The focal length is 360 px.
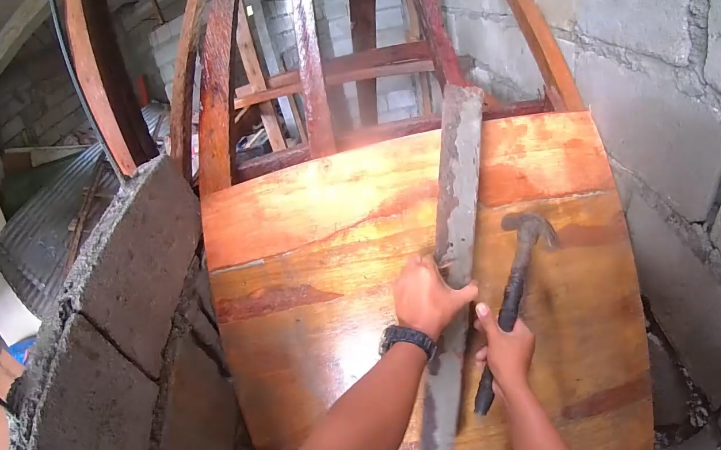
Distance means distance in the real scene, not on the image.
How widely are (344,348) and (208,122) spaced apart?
1.925 feet

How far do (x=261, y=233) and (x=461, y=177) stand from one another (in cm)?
38.5

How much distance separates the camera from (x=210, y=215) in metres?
0.708

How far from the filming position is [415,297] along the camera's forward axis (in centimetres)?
49.6

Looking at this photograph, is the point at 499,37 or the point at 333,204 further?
the point at 499,37

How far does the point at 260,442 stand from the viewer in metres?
0.599

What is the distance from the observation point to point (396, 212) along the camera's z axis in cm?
62.7

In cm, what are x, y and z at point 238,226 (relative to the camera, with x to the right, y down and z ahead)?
(-24.6, -0.1, 68.5)

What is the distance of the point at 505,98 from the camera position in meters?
1.047

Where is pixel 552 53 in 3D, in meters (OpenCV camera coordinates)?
(0.391, -0.388, 0.621)

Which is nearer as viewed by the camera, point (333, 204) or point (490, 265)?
point (490, 265)

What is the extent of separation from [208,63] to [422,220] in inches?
27.11

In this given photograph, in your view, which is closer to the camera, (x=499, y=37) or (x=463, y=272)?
(x=463, y=272)

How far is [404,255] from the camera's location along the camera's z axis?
1.997 ft

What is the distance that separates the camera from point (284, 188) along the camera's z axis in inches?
26.59

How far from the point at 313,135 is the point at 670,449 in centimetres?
98.8

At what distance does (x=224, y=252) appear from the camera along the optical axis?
68.3 cm

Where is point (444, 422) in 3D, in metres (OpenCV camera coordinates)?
(0.128, 0.323, 0.502)

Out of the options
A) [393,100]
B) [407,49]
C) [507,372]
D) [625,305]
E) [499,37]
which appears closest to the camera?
[507,372]

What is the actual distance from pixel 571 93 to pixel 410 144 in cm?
35.8

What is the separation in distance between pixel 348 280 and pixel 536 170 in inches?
15.58

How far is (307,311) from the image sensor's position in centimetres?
63.7

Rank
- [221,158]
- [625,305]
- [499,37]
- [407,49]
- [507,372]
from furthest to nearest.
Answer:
[407,49] → [499,37] → [221,158] → [625,305] → [507,372]
